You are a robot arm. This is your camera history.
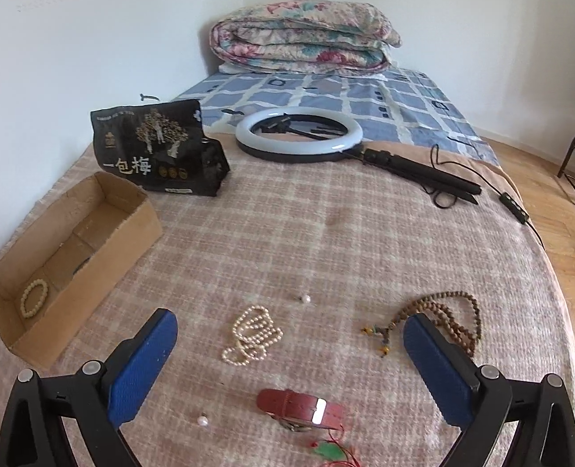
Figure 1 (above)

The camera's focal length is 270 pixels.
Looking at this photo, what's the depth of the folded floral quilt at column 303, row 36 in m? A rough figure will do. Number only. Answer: 0.86
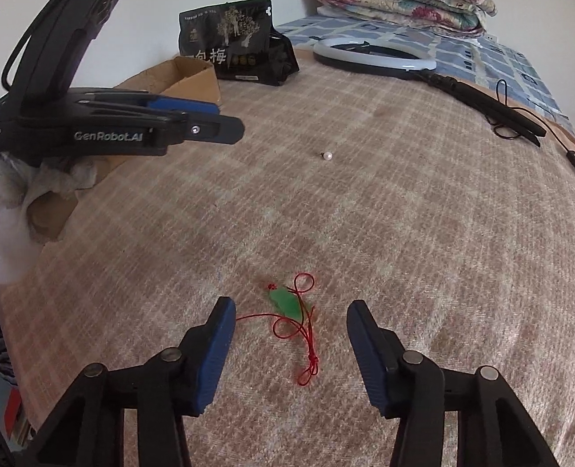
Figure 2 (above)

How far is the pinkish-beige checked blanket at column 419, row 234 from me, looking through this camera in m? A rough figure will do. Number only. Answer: 0.20
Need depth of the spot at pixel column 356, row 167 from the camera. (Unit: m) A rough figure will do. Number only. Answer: 0.25
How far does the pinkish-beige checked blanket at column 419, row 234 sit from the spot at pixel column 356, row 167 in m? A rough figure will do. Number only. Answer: 0.09
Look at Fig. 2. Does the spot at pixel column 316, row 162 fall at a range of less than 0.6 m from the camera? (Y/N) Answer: Y
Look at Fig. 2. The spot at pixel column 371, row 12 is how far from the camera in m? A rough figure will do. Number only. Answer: 0.79
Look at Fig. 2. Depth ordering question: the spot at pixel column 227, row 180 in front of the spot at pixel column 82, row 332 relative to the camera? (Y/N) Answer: N
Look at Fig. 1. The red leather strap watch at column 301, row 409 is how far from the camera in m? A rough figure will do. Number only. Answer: 0.15
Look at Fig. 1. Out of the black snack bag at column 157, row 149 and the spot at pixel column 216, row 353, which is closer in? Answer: spot at pixel column 216, row 353
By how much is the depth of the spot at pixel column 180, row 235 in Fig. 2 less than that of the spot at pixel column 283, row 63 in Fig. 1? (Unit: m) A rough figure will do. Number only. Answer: 0.73
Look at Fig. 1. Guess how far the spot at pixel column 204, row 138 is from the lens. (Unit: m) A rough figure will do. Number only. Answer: 0.33
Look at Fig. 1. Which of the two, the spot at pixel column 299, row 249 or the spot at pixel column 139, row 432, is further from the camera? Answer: spot at pixel column 299, row 249
